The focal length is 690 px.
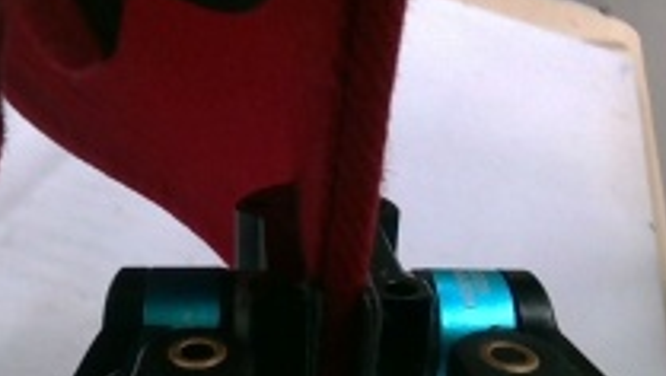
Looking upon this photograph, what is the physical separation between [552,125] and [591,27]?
18.9 centimetres

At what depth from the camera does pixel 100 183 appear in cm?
29.1

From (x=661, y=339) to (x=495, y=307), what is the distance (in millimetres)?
256

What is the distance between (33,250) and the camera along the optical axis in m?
0.254

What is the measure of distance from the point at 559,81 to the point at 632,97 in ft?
0.156

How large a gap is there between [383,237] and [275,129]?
0.021 meters

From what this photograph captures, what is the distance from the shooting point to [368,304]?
8.2cm

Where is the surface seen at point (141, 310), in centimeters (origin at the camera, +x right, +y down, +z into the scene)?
(-2.3, 1.5, 8.2)

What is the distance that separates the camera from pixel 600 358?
0.289 metres

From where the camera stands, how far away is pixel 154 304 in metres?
0.082

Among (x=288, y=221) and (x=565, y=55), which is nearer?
(x=288, y=221)

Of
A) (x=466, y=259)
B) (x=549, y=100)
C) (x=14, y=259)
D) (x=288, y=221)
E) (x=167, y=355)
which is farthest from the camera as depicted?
(x=549, y=100)

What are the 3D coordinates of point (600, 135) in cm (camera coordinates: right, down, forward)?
(15.4, -3.0, 42.7)

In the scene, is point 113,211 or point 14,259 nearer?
point 14,259

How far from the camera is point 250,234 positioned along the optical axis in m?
0.094

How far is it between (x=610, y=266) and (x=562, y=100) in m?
0.147

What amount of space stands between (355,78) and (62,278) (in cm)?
20.4

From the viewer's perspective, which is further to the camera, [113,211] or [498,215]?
[498,215]

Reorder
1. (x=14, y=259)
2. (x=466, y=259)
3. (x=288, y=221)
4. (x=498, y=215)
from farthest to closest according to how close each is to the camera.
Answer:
(x=498, y=215) → (x=466, y=259) → (x=14, y=259) → (x=288, y=221)

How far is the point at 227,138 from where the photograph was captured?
0.111 metres

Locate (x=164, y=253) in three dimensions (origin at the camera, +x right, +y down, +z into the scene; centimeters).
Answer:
(-6.8, 2.6, 27.1)

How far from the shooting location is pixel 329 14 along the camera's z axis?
7.7 cm

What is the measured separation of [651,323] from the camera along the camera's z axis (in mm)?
314
